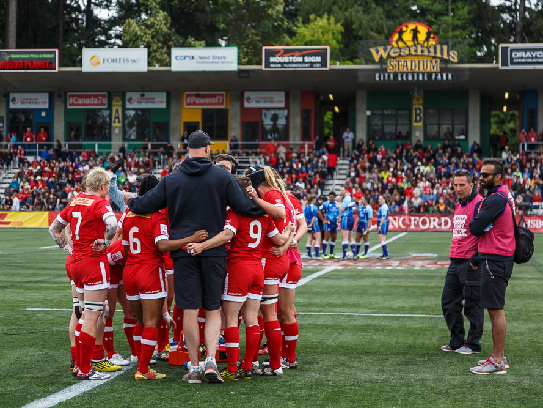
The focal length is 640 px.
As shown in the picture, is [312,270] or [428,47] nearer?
[312,270]

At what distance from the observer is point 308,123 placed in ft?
135

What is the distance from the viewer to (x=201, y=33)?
53.2 meters

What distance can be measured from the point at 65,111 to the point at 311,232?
30.0m

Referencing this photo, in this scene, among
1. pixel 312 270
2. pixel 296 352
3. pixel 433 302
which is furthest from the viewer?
pixel 312 270

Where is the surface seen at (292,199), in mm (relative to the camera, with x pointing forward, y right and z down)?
(6713, 225, -52)

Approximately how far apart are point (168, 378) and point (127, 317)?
0.90 meters

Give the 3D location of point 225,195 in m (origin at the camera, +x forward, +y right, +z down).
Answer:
(5.66, -0.41, -0.08)

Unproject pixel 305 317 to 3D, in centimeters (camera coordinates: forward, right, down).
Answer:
(908, 49, 161)

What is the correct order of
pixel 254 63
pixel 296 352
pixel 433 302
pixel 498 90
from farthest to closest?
1. pixel 254 63
2. pixel 498 90
3. pixel 433 302
4. pixel 296 352

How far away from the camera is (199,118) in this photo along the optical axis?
4194 cm

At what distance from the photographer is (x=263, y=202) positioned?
580 centimetres

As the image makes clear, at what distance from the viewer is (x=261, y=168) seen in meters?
6.37

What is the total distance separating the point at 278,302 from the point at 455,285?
2.29 m

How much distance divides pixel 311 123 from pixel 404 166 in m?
8.14

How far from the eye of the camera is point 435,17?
177 feet

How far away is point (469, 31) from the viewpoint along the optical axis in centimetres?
5304

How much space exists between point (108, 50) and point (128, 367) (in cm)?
3311

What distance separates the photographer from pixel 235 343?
18.8 ft

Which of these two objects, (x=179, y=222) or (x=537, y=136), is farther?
(x=537, y=136)

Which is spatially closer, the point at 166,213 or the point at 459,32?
the point at 166,213

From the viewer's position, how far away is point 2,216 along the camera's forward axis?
101 ft

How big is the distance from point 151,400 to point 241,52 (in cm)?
4642
